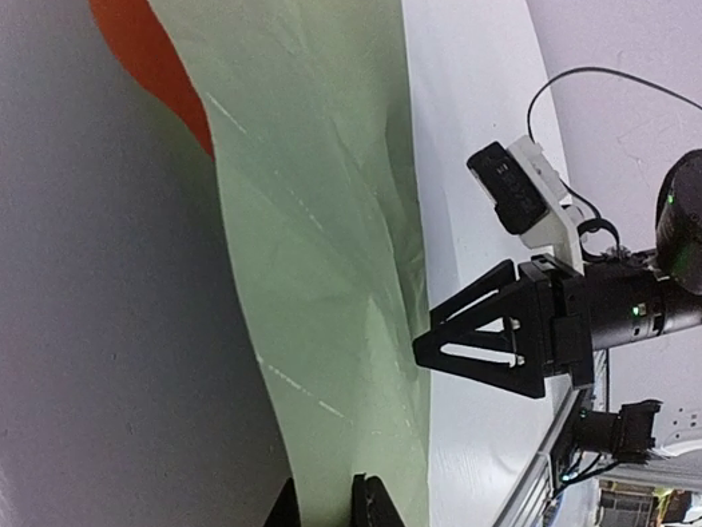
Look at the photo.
the spot at x=296, y=519/the spot at x=102, y=225 farther from lens:
The spot at x=102, y=225.
the spot at x=11, y=7 distance to camera:
12 centimeters.
the spot at x=0, y=462 depth from viewpoint:
12 centimeters.
the spot at x=518, y=71 distance from viewpoint:
49 centimeters.
more distant: the spot at x=328, y=66 or the spot at x=10, y=480:
The spot at x=328, y=66.
the spot at x=10, y=480 ↔ the spot at x=296, y=519 distance:
13 centimeters.
